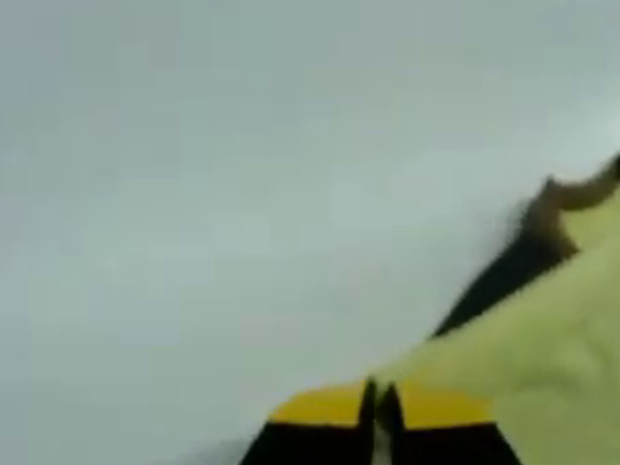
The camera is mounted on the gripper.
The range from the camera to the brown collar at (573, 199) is 0.192 metres.
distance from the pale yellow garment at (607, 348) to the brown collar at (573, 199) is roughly 0.088 metres
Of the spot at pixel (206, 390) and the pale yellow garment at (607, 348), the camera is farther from the pale yellow garment at (607, 348).
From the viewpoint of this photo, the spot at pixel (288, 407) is 0.098 metres away.
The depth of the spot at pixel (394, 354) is 0.141 metres.
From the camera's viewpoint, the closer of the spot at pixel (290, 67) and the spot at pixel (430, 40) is the spot at pixel (290, 67).
